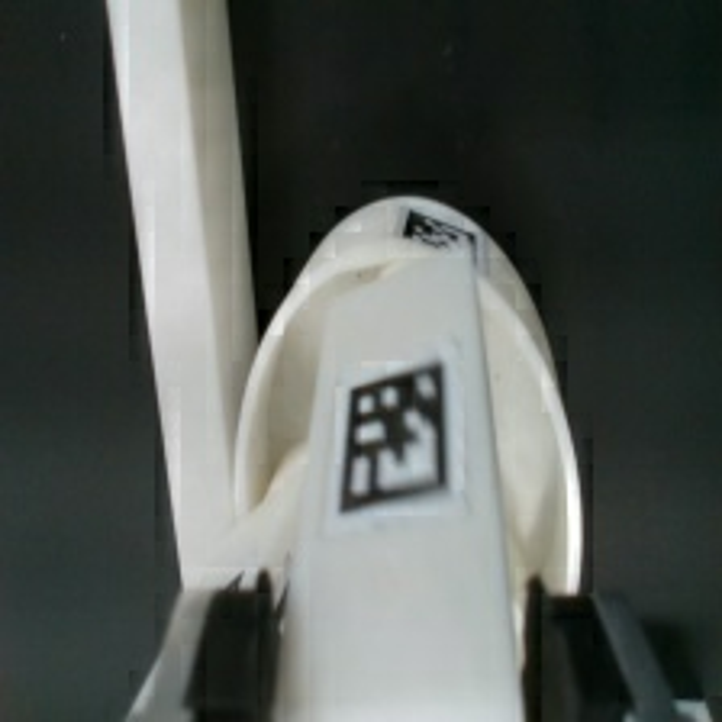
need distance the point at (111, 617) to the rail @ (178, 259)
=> Roughly 11.7 cm.
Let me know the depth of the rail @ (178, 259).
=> Roughly 14.1 cm.
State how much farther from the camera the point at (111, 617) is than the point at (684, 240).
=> Roughly 6.4 cm.
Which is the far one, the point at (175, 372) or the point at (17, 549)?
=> The point at (17, 549).
